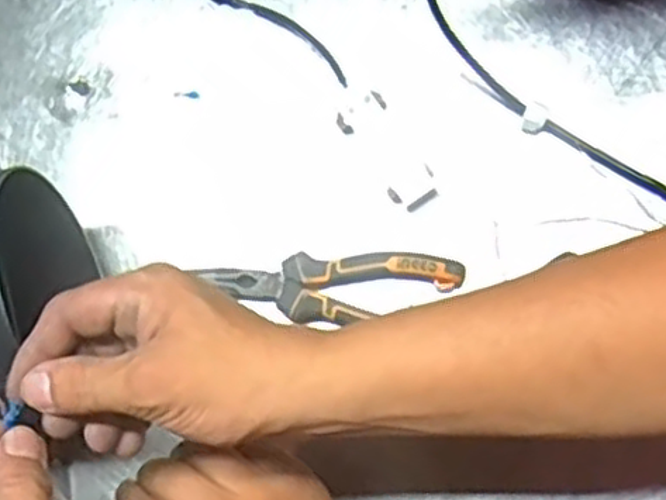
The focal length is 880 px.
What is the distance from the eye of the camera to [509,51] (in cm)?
60.8

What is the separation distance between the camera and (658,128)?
0.601 m

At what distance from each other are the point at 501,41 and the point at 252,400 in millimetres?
354

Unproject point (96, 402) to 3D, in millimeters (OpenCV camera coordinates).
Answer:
(-99, 64, 372)

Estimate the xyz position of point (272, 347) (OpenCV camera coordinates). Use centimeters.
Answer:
(-2.5, 4.1, 37.1)

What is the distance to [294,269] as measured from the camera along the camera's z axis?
0.595 meters

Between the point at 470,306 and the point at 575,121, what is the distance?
276 millimetres

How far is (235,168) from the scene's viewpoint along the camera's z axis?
632mm

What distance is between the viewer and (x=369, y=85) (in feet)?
1.998

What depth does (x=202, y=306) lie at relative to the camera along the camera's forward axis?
0.379m

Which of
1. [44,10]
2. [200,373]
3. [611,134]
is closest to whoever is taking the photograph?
[200,373]

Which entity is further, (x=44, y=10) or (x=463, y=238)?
(x=44, y=10)

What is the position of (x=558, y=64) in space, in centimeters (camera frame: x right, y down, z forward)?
(15.7, -13.0, 60.7)

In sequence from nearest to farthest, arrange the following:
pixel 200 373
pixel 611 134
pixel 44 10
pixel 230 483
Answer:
pixel 200 373, pixel 230 483, pixel 611 134, pixel 44 10

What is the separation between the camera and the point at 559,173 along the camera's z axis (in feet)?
1.973

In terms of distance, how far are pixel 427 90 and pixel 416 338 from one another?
28.1 centimetres

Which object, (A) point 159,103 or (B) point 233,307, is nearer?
(B) point 233,307

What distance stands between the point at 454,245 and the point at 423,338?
0.793ft

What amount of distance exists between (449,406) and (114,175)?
36.9cm

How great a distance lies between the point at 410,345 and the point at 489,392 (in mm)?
38

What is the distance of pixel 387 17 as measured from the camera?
61.7 centimetres

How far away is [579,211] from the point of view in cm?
59.9

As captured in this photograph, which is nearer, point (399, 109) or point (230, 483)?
point (230, 483)
